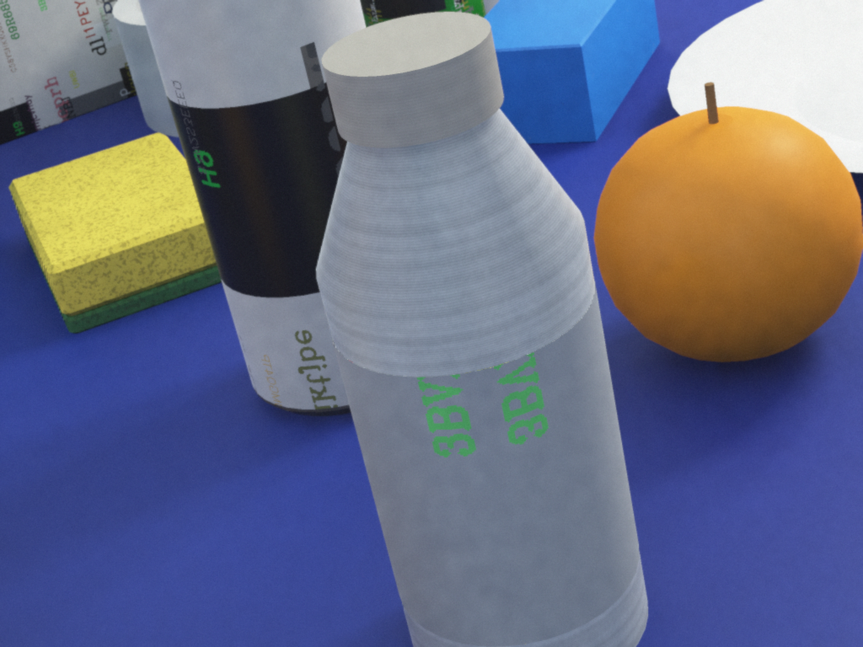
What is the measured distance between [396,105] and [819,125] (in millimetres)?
287

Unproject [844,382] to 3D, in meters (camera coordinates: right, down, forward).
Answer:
(0.102, 0.015, 0.386)

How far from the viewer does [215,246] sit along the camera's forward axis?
40.6 cm

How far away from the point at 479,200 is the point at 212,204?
0.470ft

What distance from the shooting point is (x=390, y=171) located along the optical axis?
267 mm

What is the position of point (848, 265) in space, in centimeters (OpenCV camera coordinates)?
(10.2, -1.4, 38.0)

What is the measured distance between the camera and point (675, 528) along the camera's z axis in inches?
13.72

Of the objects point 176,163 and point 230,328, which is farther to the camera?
point 176,163

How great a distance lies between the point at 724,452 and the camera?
0.37m

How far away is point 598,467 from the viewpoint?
0.965ft

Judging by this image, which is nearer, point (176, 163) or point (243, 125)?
point (243, 125)

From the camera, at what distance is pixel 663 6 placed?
658 millimetres

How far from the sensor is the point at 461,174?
26.6 cm

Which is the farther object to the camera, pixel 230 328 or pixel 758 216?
pixel 230 328

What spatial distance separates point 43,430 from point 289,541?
0.351ft

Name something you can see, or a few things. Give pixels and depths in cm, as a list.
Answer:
- bottle (474,352): 27.1 cm
- box (569,62): 53.3 cm

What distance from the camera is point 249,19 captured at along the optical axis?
36.3 cm

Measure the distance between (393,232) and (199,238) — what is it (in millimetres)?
239
